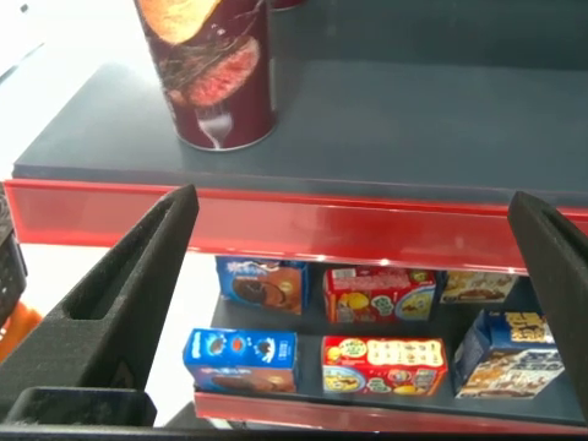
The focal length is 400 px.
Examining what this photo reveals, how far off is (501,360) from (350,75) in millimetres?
312

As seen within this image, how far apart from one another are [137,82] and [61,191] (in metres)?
0.100

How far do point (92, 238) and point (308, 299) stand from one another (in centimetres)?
34.2

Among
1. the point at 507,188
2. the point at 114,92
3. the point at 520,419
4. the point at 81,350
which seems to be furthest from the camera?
the point at 520,419

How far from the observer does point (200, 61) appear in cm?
19.6

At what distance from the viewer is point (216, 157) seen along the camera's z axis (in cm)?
22.7

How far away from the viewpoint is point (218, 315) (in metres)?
0.532

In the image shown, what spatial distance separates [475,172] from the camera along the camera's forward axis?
0.211 metres

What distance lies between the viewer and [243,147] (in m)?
0.231

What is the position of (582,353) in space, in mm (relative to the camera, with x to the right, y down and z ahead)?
(65, 30, 85)

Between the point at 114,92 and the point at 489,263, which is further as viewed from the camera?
the point at 114,92

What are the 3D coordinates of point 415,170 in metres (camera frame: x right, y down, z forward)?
(0.066, -0.027, 0.212)

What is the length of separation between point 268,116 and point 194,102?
0.140ft

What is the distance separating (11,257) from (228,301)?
0.296 m

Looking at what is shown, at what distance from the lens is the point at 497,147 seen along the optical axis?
22.4 cm

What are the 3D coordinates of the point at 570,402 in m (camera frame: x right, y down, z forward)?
(0.316, 0.208, 0.430)

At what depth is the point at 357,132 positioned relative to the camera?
237 mm

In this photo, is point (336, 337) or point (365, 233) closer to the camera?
point (365, 233)

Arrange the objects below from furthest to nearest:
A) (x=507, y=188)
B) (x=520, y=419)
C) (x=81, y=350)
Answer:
(x=520, y=419)
(x=507, y=188)
(x=81, y=350)

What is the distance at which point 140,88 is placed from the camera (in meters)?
0.278

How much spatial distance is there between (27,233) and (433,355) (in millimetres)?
377

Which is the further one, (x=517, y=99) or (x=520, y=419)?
(x=520, y=419)

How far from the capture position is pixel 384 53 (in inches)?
11.85
